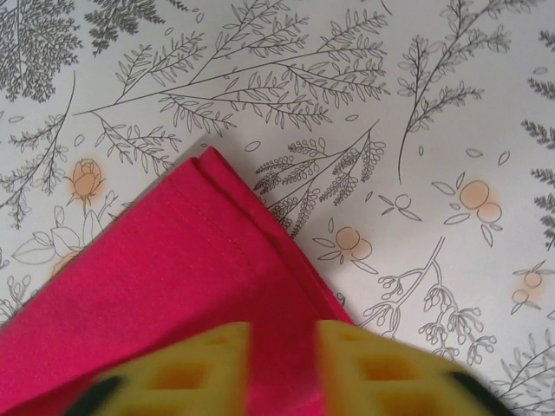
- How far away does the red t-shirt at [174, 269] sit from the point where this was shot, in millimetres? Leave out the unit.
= 157
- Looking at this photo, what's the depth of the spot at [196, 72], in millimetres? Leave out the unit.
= 163
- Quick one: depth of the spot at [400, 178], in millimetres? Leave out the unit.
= 150
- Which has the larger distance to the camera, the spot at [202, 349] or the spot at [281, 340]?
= spot at [281, 340]
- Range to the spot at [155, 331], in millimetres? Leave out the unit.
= 158
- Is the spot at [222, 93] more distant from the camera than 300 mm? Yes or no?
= No
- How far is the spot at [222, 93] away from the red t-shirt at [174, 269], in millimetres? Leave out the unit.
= 86
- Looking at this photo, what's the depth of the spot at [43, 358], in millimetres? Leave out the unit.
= 167
